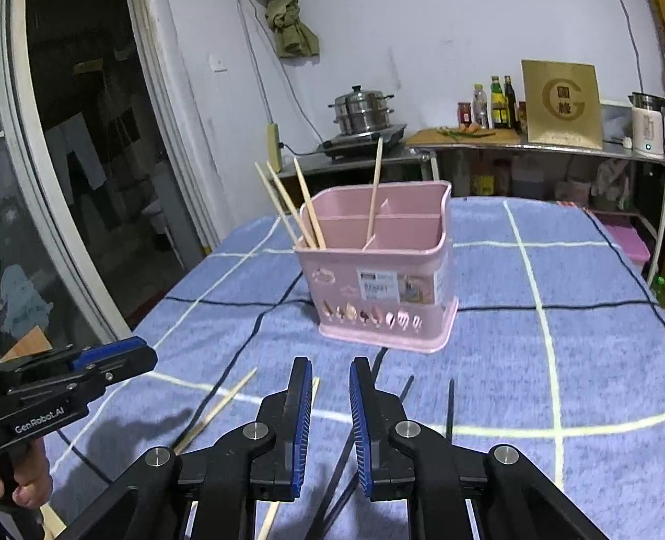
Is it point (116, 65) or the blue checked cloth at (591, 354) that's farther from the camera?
Probably point (116, 65).
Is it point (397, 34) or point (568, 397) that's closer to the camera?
Point (568, 397) is nearer the lens.
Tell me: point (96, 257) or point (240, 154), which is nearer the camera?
Going with point (240, 154).
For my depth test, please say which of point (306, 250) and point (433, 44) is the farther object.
I think point (433, 44).
